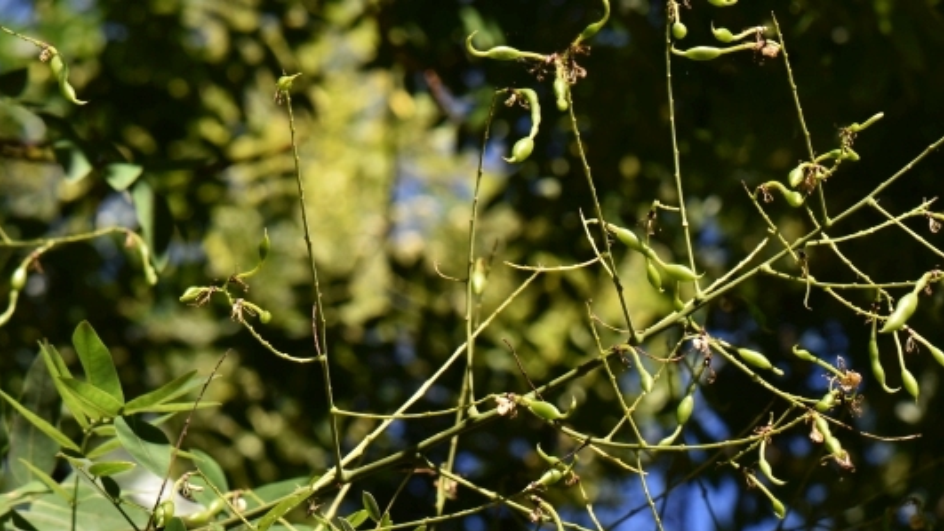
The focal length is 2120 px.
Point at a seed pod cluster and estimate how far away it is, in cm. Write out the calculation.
Pixel: (653, 260)
Edge pixels: (607, 226), (694, 279)
Size in the image = sqrt((694 - 607)^2 + (279 - 226)^2) = 102 px
Physical size: about 4.0 cm
Distance = focal length * physical size / size in the image = 2120 * 4.0 / 102 = 83.1 cm
